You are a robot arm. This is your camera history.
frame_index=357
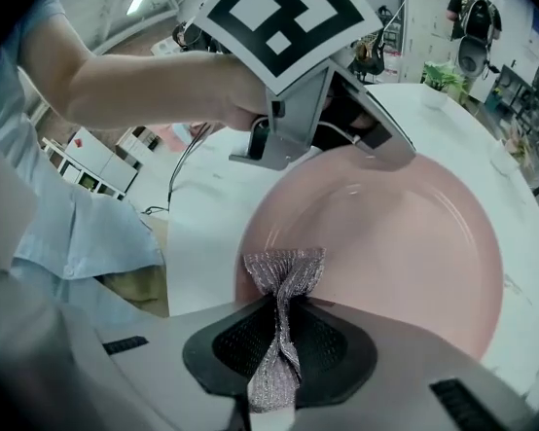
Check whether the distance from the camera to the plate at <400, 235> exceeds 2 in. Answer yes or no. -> yes
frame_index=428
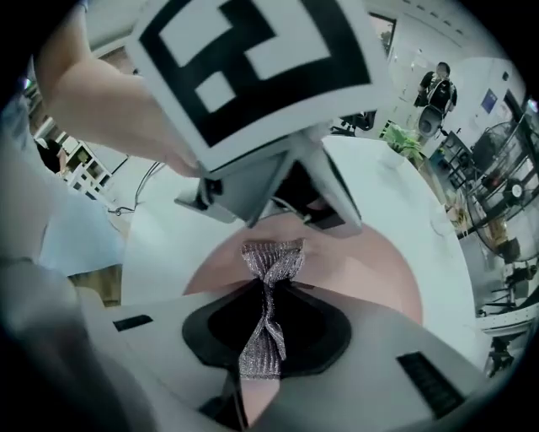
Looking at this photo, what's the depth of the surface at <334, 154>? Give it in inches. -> The estimated depth of the surface at <334, 154> from the camera is 9.2 in.
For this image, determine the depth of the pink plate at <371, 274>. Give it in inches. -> The camera depth at the pink plate at <371, 274> is 4.7 in.
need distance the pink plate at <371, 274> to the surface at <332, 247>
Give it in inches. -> As the crow flies, the pink plate at <371, 274> to the surface at <332, 247> is 2.4 in.
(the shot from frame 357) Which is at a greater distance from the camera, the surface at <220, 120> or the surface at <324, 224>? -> Between the surface at <220, 120> and the surface at <324, 224>, the greater distance from the camera belongs to the surface at <324, 224>.
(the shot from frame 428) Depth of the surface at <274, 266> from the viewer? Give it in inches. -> The range from the camera to the surface at <274, 266> is 3.5 in.
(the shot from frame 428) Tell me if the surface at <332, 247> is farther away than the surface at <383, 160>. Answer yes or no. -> no
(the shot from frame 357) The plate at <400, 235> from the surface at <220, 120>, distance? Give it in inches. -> The 3D distance between the plate at <400, 235> and the surface at <220, 120> comes to 7.4 in.
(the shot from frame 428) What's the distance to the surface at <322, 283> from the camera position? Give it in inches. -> The camera sees the surface at <322, 283> at a depth of 4.8 in.
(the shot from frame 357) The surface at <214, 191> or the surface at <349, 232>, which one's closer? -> Of the surface at <349, 232> and the surface at <214, 191>, the lower depth value goes to the surface at <349, 232>.
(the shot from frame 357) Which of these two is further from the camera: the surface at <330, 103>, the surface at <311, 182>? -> In terms of distance to the camera, between the surface at <330, 103> and the surface at <311, 182> the larger belongs to the surface at <311, 182>.
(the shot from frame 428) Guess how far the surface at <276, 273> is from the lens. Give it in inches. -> From where the picture was taken, the surface at <276, 273> is about 3.4 in away.
